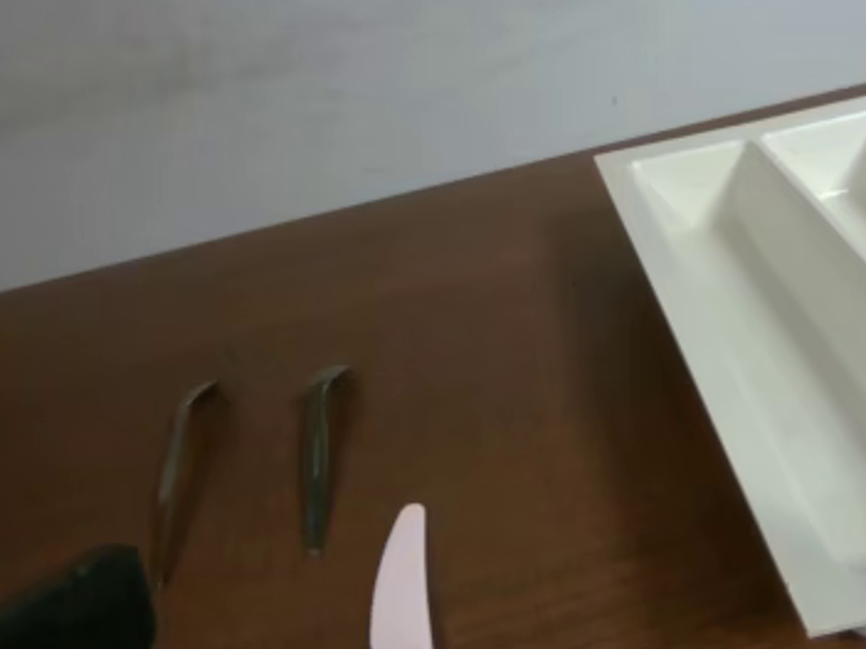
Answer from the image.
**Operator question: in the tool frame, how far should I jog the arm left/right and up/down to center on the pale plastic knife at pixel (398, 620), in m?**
Left 0.05 metres, then down 0.16 metres.

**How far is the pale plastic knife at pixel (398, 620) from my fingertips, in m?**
Roughly 0.22 metres.

